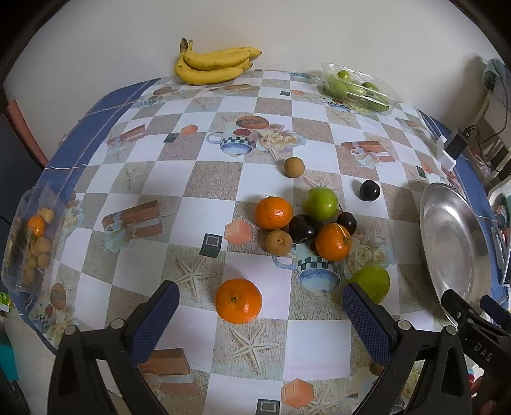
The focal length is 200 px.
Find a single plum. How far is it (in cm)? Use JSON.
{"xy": [369, 191], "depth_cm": 21.9}
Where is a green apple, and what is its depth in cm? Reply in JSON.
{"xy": [320, 203], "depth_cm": 17.5}
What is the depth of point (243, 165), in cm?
25.2
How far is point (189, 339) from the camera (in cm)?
15.8
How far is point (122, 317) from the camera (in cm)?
16.1
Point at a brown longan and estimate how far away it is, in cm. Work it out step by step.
Location: (278, 243)
Endpoints: (264, 243), (292, 243)
Span in the image = 292 - 264 = 28 px
Actual span ≈ 2.6 cm
Distance = focal length × actual span / span in the image = 200 × 2.6 / 28 = 18.6 cm
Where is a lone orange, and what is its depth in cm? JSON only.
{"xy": [239, 300], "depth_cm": 14.7}
